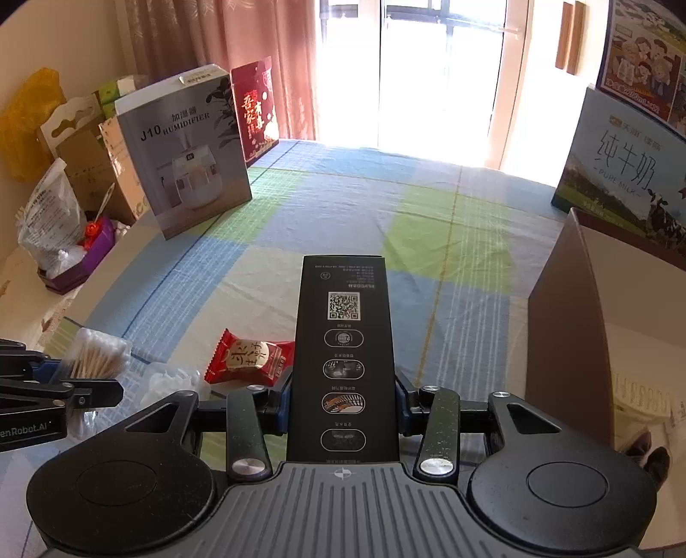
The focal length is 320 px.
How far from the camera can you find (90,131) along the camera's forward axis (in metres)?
0.67

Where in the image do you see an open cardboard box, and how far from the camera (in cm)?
(570, 326), 18.0 cm

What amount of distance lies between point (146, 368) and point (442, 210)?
0.39 meters

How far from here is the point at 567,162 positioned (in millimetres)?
354

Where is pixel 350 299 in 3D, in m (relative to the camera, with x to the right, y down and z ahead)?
(0.004, 0.001, 0.143)

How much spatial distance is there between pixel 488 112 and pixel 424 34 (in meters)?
0.48

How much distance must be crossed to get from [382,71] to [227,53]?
72.5cm

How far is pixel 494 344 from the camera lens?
27.0 cm

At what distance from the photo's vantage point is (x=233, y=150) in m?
0.35

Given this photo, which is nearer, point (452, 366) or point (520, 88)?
point (452, 366)

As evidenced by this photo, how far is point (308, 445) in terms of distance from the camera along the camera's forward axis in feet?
0.34

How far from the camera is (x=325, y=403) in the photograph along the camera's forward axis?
0.11 metres

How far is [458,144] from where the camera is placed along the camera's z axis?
141.3 cm

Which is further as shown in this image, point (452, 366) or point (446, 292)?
point (446, 292)

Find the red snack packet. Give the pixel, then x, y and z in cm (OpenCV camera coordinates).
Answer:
(249, 356), at (-7.2, 4.6, 23.9)

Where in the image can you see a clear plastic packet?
[169,380]

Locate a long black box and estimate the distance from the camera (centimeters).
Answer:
(345, 343), 13.0 centimeters

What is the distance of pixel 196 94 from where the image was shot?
0.27m

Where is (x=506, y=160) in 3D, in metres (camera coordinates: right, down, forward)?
(0.829, -0.687, 1.355)

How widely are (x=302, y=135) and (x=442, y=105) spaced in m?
0.69

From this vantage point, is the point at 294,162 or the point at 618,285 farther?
the point at 294,162
